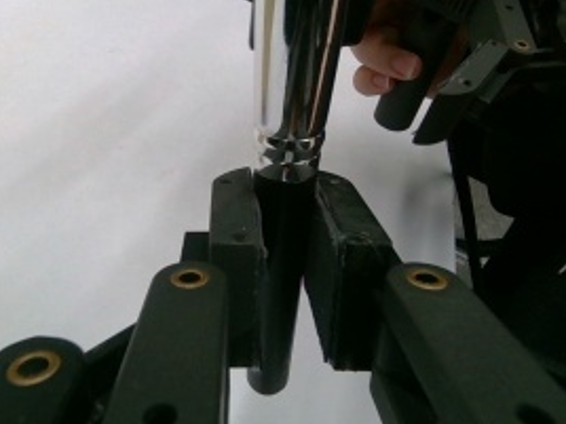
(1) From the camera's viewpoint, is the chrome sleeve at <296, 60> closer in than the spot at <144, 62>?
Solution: yes
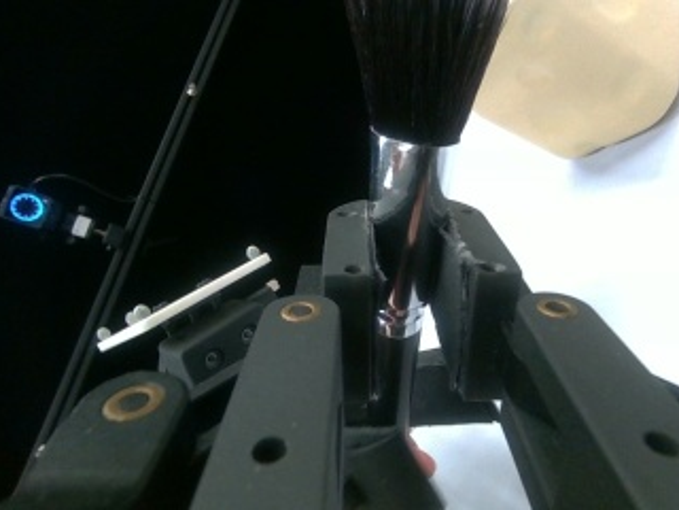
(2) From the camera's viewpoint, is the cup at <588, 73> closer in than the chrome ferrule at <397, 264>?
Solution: no
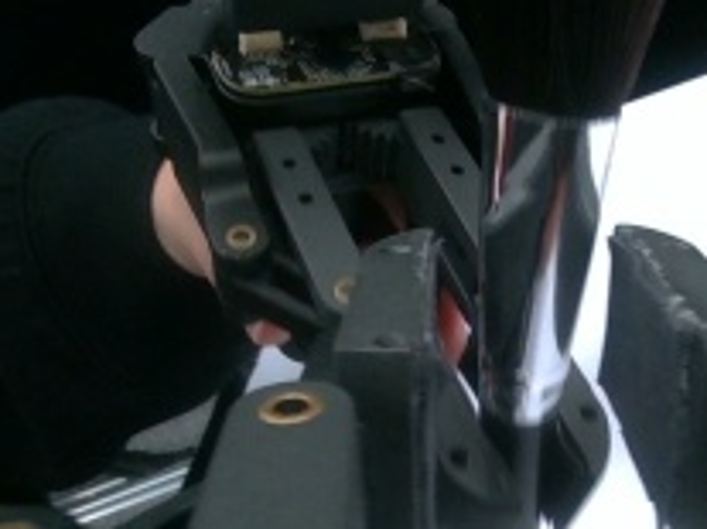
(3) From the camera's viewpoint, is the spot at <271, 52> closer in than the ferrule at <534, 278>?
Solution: no
